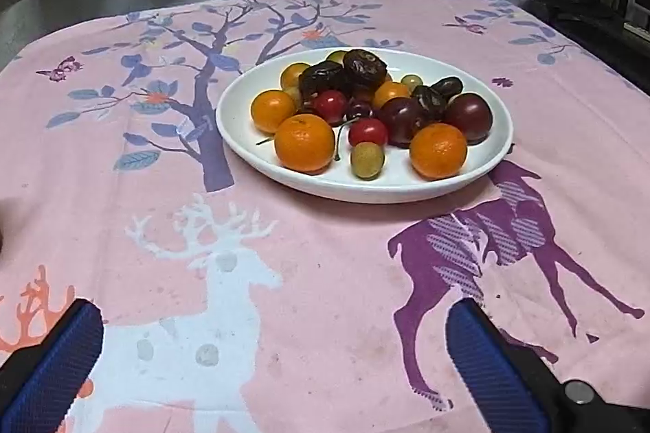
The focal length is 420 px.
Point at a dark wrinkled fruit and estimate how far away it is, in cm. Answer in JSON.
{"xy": [368, 71], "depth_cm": 36.0}
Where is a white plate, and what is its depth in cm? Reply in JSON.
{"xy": [238, 92], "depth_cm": 39.0}
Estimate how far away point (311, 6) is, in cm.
62.1
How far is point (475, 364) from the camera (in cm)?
8.9
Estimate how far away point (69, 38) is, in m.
0.612
